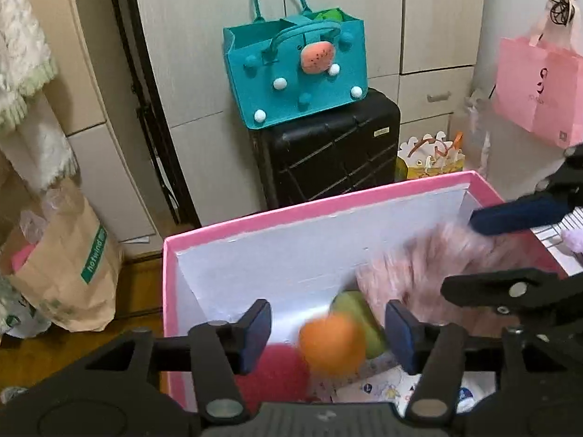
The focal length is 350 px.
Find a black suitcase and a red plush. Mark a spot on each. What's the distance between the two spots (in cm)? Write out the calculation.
Black suitcase: pixel (329, 153), depth: about 78.7 cm
Red plush: pixel (280, 368), depth: about 20.6 cm
Difference in the image plane: about 25.8 cm
Depth difference = 78.7 - 20.6 = 58.1 cm
Total distance = sqrt(difference in the image plane^2 + depth difference^2) = sqrt(25.8^2 + 58.1^2) = 63.6 cm
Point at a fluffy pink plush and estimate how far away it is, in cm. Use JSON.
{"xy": [418, 264], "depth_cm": 22.9}
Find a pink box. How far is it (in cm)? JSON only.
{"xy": [273, 221], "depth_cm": 19.8}
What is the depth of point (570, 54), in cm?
65.6
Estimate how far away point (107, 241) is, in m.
0.846
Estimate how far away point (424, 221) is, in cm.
23.6
